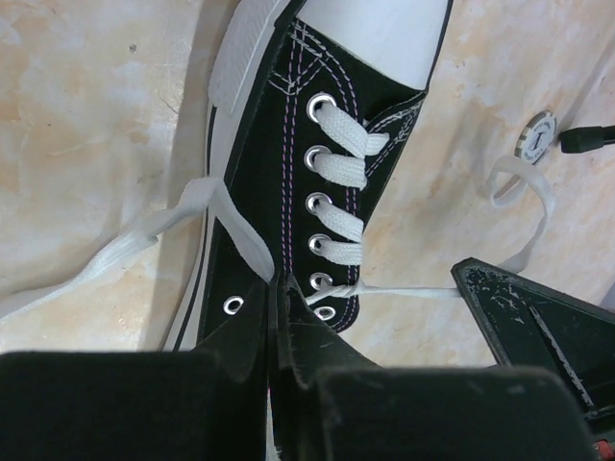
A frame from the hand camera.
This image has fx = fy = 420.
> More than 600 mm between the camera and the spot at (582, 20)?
No
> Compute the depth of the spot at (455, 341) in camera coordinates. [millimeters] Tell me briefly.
Measured from the camera, the spot at (455, 341) is 401 mm away.
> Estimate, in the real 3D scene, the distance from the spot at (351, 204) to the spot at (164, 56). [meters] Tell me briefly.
distance from the spot at (351, 204) to the spot at (164, 56) is roughly 0.082 m
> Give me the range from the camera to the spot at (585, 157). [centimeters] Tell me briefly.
In camera coordinates, the spot at (585, 157) has a depth of 36.9 cm.
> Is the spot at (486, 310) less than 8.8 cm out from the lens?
No
